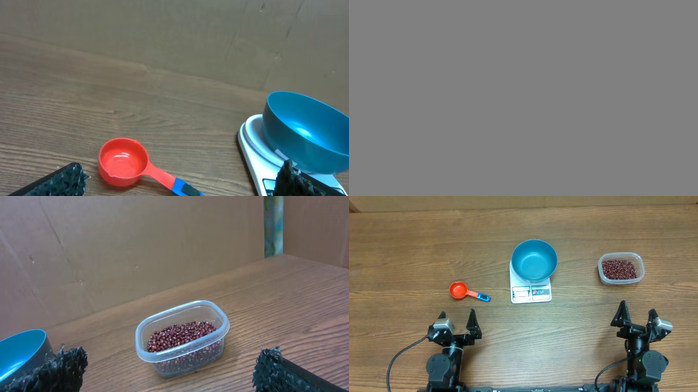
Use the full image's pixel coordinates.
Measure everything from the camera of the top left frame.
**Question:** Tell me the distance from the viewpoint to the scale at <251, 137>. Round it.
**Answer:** 35 cm

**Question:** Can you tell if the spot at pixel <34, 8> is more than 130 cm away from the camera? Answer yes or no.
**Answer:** No

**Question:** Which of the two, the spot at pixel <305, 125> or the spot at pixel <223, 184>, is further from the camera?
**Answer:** The spot at pixel <305, 125>

